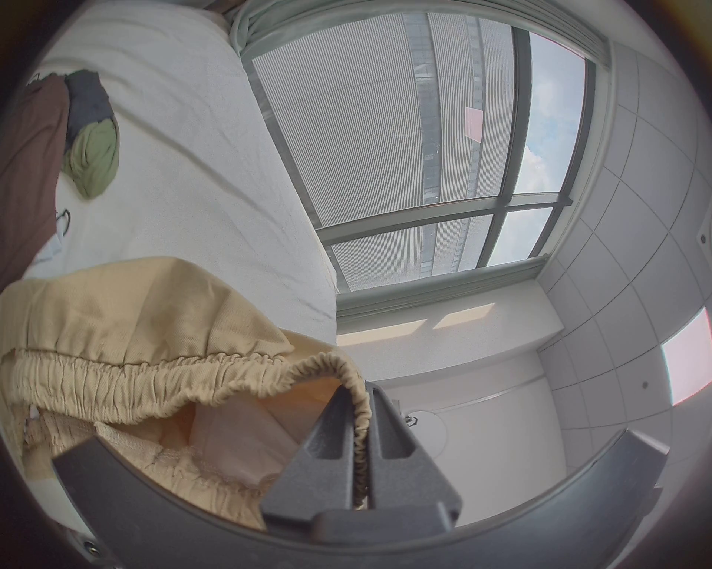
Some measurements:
Question: Can you tell me whether the spot at column 301, row 282 or the spot at column 344, row 230 is closer to the camera?
Answer: The spot at column 301, row 282.

Question: Camera-to-spot at column 270, row 309 range?
Answer: About 0.63m.

Question: What's the depth of the spot at column 516, row 350 in this frame?
Answer: About 1.79m.

Question: What's farther from the viewpoint: the spot at column 362, row 331 or the spot at column 356, row 154?
Answer: The spot at column 362, row 331.

